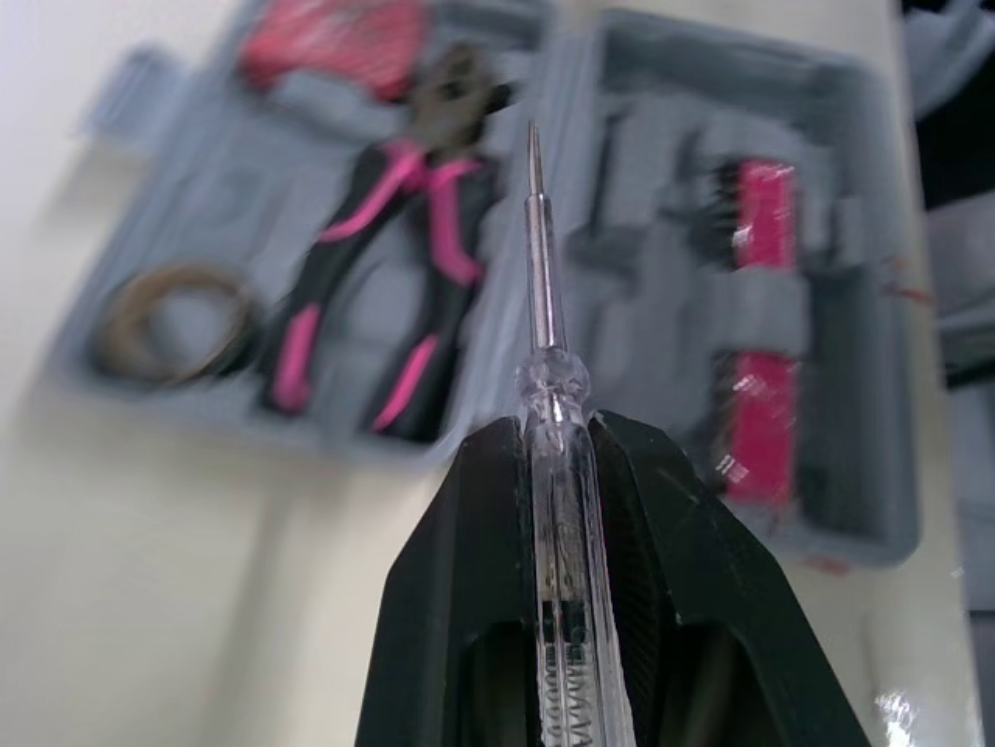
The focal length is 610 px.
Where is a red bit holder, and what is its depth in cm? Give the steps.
Position in the image: (364, 42)
Edge pixels: (241, 50), (418, 50)
Size in pixels = 418 − 241 = 177 px
Real size ≈ 6.1 cm
Distance = focal length × real size ÷ size in pixels = 610 × 6.1 ÷ 177 = 21.0 cm
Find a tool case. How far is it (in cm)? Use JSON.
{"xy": [251, 164], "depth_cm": 19.7}
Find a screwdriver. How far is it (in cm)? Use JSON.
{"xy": [585, 708], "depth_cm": 7.0}
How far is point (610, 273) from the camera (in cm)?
19.0
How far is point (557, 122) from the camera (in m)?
0.21
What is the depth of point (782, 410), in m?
0.17
